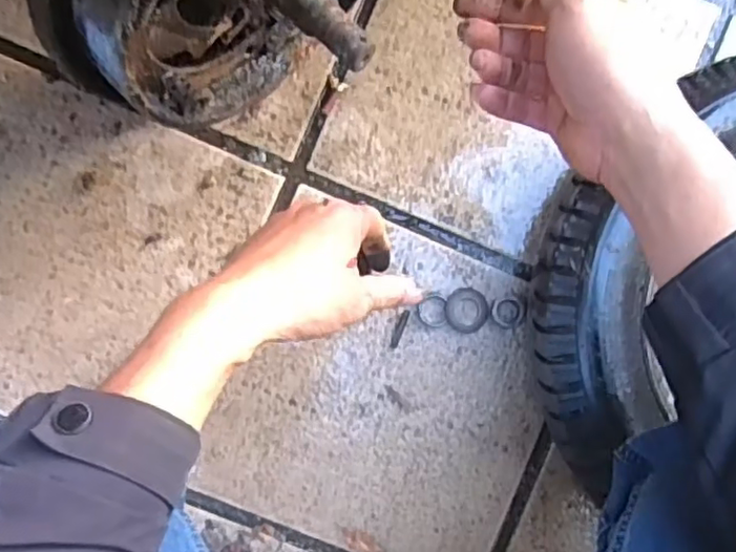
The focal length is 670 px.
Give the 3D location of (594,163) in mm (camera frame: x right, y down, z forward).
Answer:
(113, -54, 324)

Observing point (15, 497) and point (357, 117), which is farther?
point (357, 117)

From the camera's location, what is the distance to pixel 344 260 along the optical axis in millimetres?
373

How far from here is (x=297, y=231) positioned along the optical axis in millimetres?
376

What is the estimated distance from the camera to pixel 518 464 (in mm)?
640

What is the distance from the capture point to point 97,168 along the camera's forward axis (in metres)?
0.68

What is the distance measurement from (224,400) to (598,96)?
18.75 inches

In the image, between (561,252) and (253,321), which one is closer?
(253,321)

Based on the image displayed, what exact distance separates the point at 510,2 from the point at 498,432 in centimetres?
40.9

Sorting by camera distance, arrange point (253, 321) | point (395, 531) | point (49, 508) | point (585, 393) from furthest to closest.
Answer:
point (395, 531) → point (585, 393) → point (253, 321) → point (49, 508)

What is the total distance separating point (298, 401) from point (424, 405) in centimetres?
12.3

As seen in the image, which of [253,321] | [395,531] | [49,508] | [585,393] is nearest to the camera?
[49,508]

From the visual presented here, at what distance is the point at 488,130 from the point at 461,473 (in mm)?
342

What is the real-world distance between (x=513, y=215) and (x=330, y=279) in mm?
349

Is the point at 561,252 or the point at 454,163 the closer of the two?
the point at 561,252

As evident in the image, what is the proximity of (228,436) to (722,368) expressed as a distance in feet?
1.63

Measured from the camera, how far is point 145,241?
0.67m

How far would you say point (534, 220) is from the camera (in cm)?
66.0

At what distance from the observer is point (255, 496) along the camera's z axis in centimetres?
64.8

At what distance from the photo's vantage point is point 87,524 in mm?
285

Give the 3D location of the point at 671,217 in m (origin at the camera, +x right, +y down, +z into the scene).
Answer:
(0.139, -0.026, 0.294)

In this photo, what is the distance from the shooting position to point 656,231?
0.30m

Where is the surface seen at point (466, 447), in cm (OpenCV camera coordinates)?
(10.1, 17.2, 64.2)
